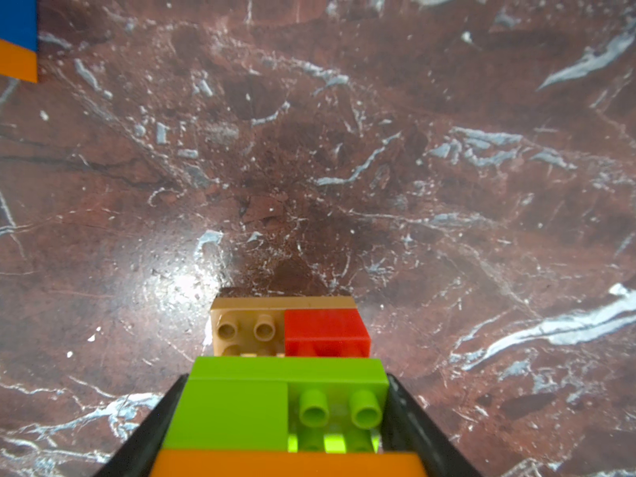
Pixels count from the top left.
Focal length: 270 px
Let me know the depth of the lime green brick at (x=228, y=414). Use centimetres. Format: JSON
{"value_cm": 7.4}

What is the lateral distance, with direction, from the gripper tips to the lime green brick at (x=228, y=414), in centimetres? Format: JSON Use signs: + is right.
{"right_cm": -1.6}

